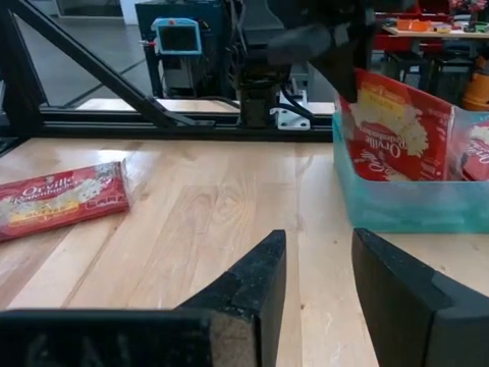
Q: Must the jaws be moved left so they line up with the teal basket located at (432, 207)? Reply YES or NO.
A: NO
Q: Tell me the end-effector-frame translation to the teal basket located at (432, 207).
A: Move 13.1 centimetres right, 7.6 centimetres down and 19.4 centimetres forward.
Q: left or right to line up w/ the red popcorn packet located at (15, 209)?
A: Pretty sure it's left.
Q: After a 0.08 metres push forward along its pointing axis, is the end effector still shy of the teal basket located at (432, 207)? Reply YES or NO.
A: YES
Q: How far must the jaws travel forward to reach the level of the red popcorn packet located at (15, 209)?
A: Still 21.5 centimetres.
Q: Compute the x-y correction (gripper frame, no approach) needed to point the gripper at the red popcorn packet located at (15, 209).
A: Move 29.5 centimetres left and 8.8 centimetres down.
